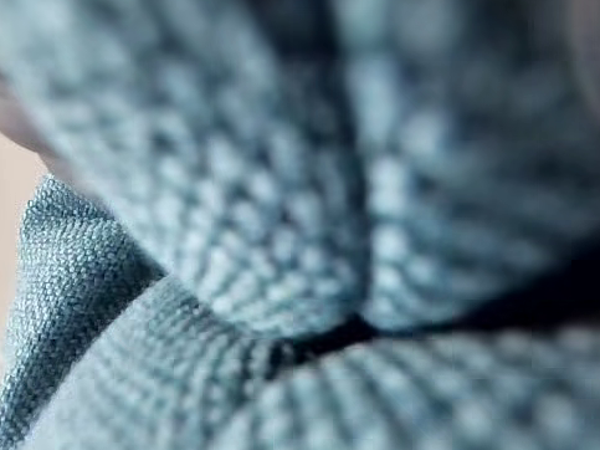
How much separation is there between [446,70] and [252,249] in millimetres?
41

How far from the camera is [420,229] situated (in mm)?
58

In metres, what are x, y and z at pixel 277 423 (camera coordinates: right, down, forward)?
(-0.004, 0.033, 0.063)

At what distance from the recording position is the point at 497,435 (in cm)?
5.2

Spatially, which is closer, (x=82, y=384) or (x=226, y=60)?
(x=226, y=60)

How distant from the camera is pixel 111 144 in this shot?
0.063 meters

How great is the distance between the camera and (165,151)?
60mm

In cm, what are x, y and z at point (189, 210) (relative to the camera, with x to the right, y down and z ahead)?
(-2.0, -0.3, 6.6)

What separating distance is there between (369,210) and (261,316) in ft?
0.109

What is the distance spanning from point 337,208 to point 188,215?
27 millimetres

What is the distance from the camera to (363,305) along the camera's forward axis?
7.1 centimetres

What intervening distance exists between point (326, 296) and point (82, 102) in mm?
53

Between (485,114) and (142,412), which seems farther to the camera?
(142,412)

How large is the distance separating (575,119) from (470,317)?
1.35 inches

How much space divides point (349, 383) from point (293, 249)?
24mm

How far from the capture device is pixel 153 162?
6.2 centimetres

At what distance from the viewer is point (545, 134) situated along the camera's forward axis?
5.3 centimetres

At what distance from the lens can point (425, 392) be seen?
0.058 metres

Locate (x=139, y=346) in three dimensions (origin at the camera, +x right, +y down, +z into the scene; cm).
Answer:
(-3.6, 2.7, 8.4)

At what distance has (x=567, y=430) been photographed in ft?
0.164
